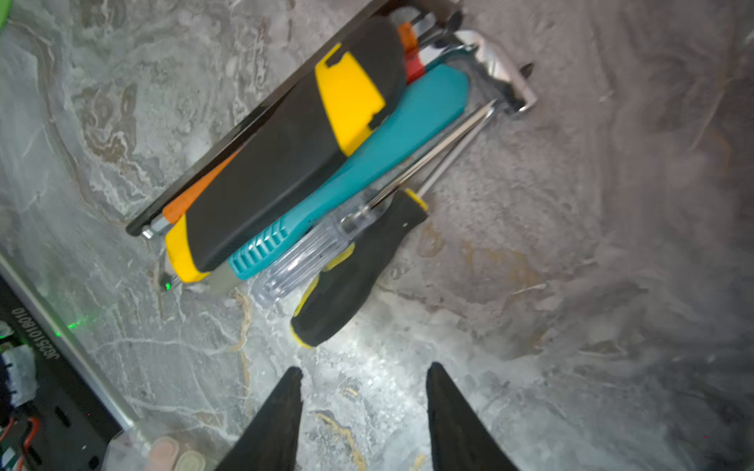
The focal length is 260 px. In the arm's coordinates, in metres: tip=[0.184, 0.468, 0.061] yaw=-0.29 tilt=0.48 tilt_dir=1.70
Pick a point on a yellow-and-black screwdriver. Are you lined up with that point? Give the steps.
Yellow-and-black screwdriver: pixel (336, 295)
Where the gripper would land: (374, 329)
Offset right in the picture: about -0.014 m
Offset up in the picture: about 0.023 m
Picture right, in the arm's axes = (cos(yaw), sin(yaw)) = (cos(-0.29), sin(-0.29)) = (0.958, -0.286)
Picture up, in the arm's axes = (-sin(yaw), cos(yaw)) = (0.286, 0.958)
Move = offset right * picture right + offset up * picture up = -0.014 * (0.958, -0.286) + 0.023 * (0.286, 0.958) = (-0.007, 0.026) m
Goal = tip + move = (0.184, 0.468) + (-0.007, 0.026) = (0.177, 0.494) m
Distance to move = sqrt((-0.007)^2 + 0.026^2) = 0.027 m
Lined up (within 0.02 m)? 0.027 >= 0.02, so no
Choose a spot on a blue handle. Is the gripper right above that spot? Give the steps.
Blue handle: pixel (433, 102)
Where the gripper would land: (374, 329)
Offset right in the picture: about 0.028 m
Offset up in the picture: about 0.104 m
Picture right, in the arm's axes = (cos(yaw), sin(yaw)) = (cos(-0.29), sin(-0.29)) = (0.958, -0.286)
Picture up, in the arm's axes = (-sin(yaw), cos(yaw)) = (0.286, 0.958)
Move = offset right * picture right + offset up * picture up = 0.028 * (0.958, -0.286) + 0.104 * (0.286, 0.958) = (0.057, 0.092) m
Goal = tip + move = (0.184, 0.468) + (0.057, 0.092) = (0.241, 0.560) m
Distance to move = sqrt(0.057^2 + 0.092^2) = 0.108 m
Lined up (within 0.02 m)? 0.108 >= 0.02, so no
